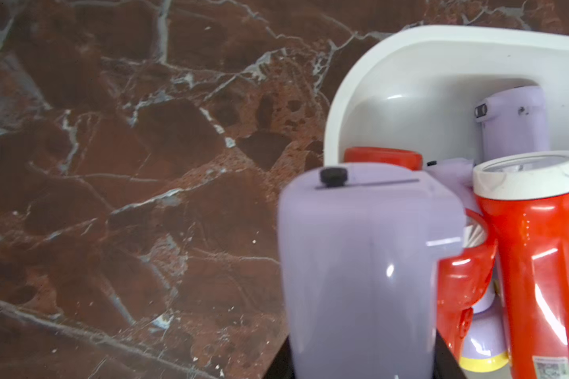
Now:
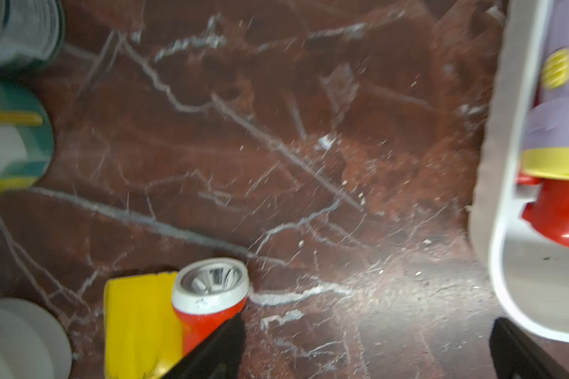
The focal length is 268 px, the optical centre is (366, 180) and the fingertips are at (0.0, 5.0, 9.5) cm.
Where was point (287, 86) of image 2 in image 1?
[97, 273]
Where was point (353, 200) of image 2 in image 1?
[209, 374]
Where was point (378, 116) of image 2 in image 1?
[220, 282]
